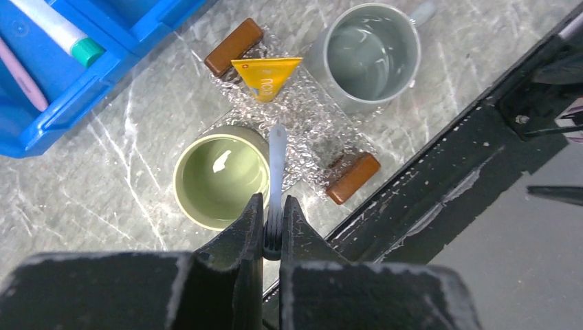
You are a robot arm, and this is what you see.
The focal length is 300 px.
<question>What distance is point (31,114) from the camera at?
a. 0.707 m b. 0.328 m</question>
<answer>b.</answer>
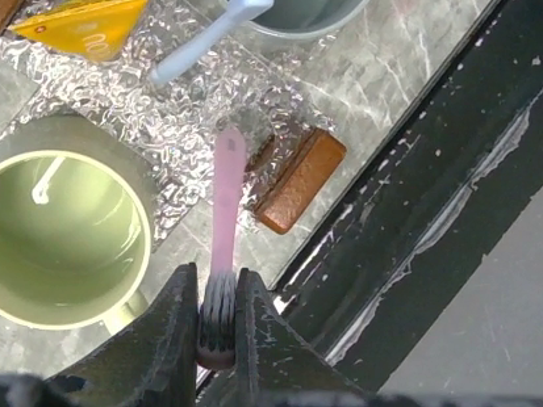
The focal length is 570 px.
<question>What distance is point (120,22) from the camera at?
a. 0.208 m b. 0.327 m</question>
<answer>a.</answer>
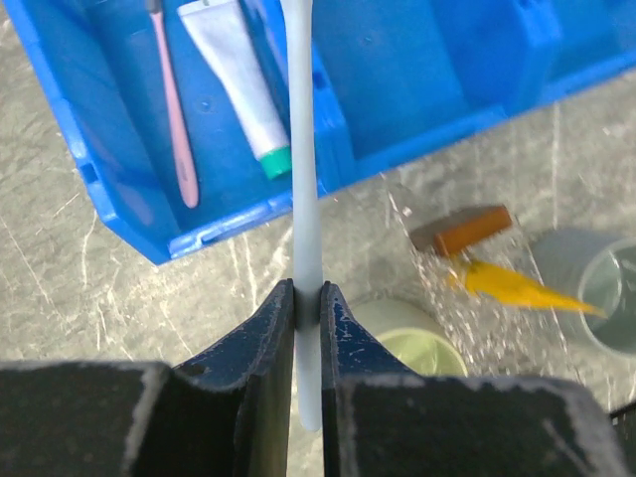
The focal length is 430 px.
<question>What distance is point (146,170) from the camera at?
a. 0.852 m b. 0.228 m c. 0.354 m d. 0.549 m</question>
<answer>c.</answer>
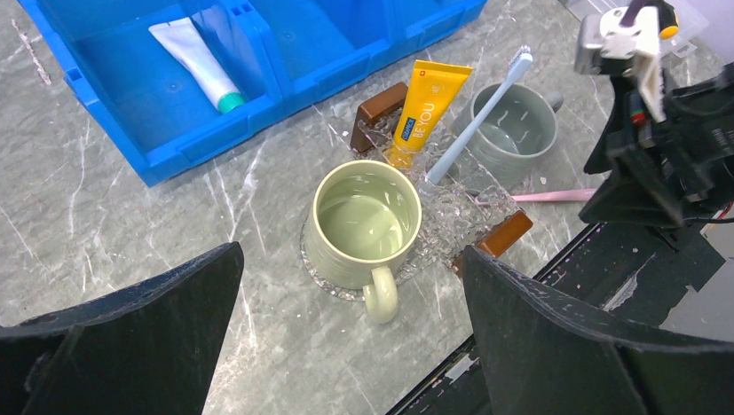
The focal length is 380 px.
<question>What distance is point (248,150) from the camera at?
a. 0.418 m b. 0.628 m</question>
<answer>a.</answer>
